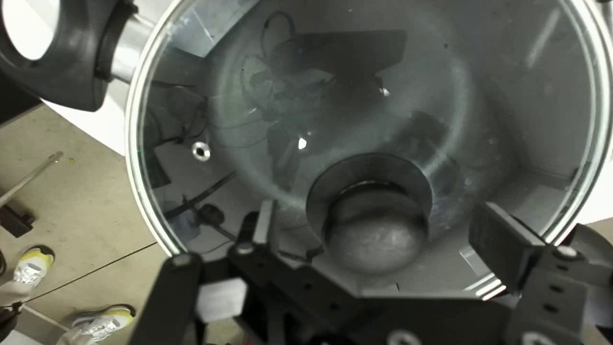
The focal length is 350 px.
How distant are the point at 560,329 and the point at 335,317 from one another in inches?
1.90

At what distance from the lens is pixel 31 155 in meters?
1.098

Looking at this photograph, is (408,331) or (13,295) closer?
(408,331)

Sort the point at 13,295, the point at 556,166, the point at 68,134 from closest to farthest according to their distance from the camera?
the point at 556,166
the point at 68,134
the point at 13,295

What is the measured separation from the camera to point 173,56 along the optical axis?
7.18 inches

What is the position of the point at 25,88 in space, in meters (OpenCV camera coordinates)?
(-0.136, -0.041, 0.169)

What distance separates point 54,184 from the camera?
1.157m

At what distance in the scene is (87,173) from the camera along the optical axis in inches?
44.81

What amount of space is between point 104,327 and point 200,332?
1.615 m

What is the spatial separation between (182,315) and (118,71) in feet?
0.444

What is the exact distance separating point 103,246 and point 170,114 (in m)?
1.327

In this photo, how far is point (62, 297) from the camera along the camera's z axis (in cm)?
142.8

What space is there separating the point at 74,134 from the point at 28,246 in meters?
0.543

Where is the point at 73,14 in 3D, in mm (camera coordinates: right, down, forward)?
(-103, -70, 155)

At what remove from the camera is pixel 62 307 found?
1458 mm

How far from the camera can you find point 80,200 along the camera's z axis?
3.913 feet

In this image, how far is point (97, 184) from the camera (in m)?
1.164

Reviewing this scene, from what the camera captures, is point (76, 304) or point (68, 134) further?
point (76, 304)

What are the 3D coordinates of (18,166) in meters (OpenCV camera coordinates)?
(-0.917, -0.024, 1.114)

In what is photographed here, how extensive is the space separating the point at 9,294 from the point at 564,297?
173.5 cm

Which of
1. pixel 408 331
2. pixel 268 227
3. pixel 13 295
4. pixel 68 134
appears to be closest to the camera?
pixel 408 331

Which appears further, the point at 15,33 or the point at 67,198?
the point at 67,198

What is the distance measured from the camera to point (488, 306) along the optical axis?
94 mm
